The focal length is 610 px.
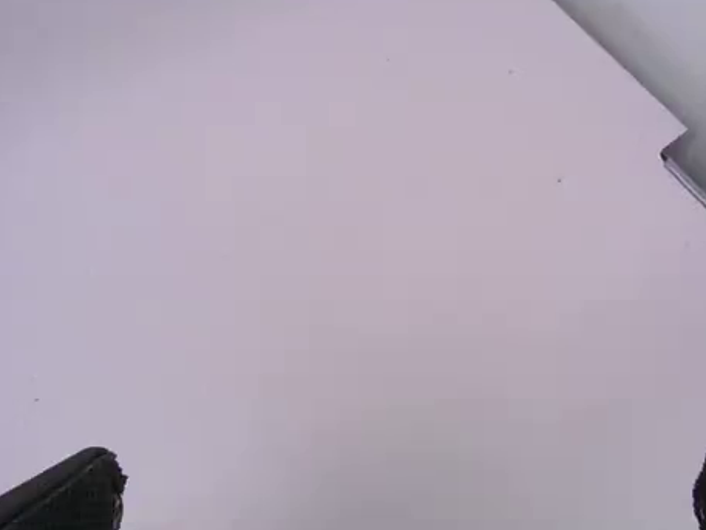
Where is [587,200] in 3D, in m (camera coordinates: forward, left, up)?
(0.303, -0.121, 0.034)

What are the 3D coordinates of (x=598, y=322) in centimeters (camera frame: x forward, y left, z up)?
(27.7, -11.6, -2.7)

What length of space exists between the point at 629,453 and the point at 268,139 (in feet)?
0.735

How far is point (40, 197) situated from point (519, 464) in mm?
246

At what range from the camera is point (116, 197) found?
0.292 m

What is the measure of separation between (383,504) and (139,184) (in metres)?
0.182

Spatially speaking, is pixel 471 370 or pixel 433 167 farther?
pixel 433 167

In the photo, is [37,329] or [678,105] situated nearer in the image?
[37,329]

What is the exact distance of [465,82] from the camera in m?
0.327

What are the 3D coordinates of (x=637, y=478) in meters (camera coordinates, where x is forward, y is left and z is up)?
(0.251, -0.122, -0.092)

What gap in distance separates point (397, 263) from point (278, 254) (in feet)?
0.181

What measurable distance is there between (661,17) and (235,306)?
0.280 metres

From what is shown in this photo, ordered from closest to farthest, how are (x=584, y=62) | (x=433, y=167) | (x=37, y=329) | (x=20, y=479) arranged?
(x=20, y=479) < (x=37, y=329) < (x=433, y=167) < (x=584, y=62)

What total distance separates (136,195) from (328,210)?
0.292 feet

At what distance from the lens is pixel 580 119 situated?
32.2 cm

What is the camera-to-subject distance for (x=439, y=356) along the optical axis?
0.880 ft

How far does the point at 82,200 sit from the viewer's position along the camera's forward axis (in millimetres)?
290

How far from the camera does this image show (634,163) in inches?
12.32

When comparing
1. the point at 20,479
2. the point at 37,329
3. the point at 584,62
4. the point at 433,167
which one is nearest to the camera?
the point at 20,479

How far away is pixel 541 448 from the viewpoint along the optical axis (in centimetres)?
25.4

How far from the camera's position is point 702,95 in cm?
32.7

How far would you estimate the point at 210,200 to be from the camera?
29.3 cm

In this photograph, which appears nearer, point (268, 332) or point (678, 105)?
point (268, 332)
